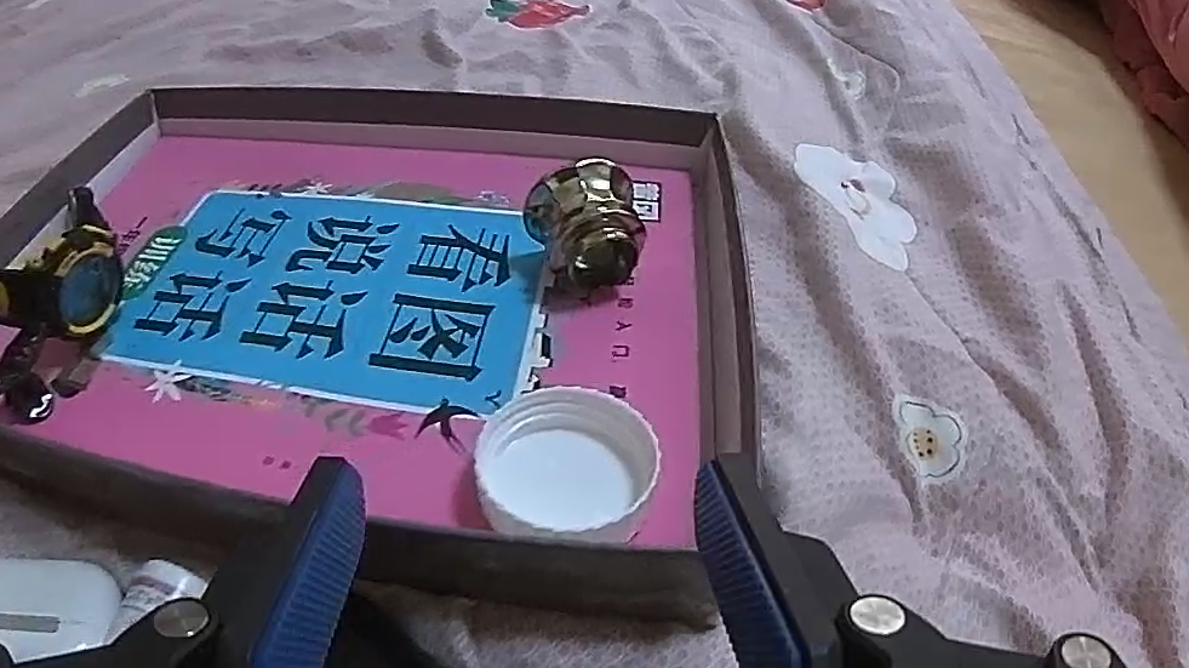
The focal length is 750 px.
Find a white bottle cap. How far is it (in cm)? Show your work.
Pixel: (565, 462)
Endpoints: (475, 455), (657, 472)
Apparent size = sqrt((657 - 475)**2 + (472 - 455)**2) = 183 px
Physical size ~ 5.0 cm
Distance from the camera = focal length * physical size / apparent size = 750 * 5.0 / 183 = 20.5 cm
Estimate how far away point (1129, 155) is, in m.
0.430
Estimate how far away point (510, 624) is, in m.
0.184
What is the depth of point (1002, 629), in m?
0.171
